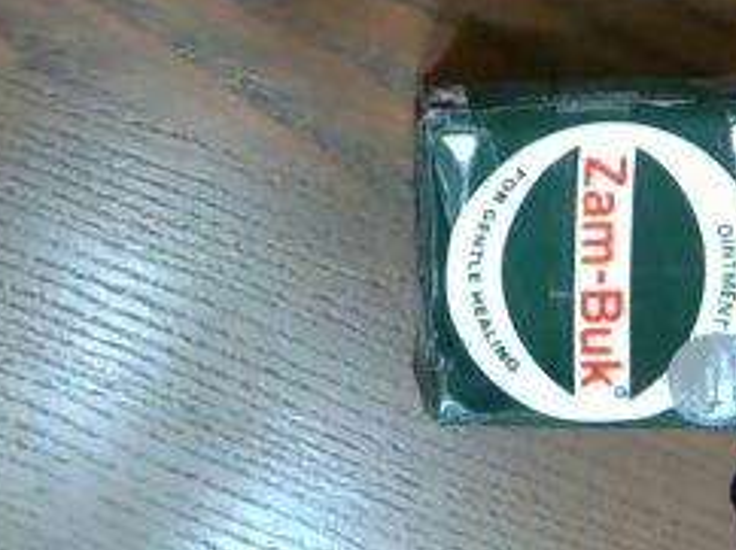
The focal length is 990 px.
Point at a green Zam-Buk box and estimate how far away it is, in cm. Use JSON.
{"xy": [597, 186], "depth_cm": 17.2}
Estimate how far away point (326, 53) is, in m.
0.199
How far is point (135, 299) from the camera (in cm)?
21.3
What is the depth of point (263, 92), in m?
0.202
